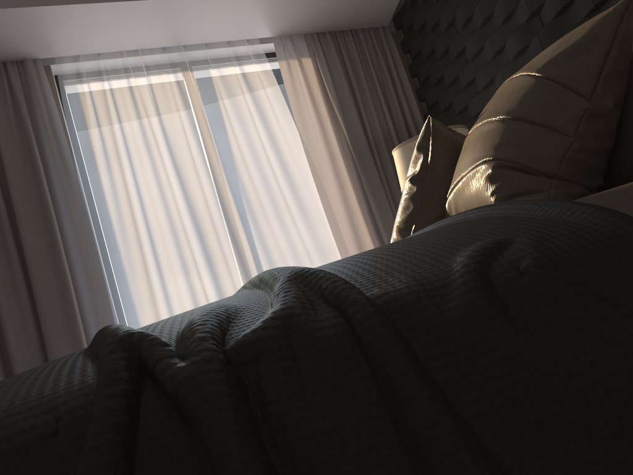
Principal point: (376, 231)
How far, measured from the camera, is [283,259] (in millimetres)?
3684

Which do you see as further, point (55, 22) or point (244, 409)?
point (55, 22)

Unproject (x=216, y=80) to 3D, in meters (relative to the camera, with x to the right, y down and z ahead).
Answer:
(-1.11, -1.06, 3.80)

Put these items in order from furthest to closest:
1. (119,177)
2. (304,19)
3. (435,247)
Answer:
(304,19)
(119,177)
(435,247)

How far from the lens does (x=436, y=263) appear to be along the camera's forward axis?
0.46 metres

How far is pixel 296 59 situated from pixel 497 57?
64.6 inches

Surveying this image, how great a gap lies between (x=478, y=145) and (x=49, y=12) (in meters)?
2.78

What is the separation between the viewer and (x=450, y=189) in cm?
147

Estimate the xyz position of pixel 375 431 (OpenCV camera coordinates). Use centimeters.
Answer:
(0, 12, 34)

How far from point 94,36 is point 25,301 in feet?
5.27

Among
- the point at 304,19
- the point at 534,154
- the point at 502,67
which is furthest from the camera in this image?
the point at 304,19

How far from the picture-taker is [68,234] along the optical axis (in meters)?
3.18

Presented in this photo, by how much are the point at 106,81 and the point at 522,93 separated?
316 centimetres

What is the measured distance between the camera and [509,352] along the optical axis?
371 millimetres

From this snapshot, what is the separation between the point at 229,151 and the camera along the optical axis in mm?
3703

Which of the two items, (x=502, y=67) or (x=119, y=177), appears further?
(x=119, y=177)

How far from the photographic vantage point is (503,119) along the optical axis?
4.11 feet

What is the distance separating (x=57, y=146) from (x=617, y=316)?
11.8ft

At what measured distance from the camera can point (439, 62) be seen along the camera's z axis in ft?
12.1

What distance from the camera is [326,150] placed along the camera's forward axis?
12.9ft

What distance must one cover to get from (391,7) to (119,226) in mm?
2457

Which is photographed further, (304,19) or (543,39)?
(304,19)

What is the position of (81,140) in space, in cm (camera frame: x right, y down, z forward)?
(-182, -57, 336)
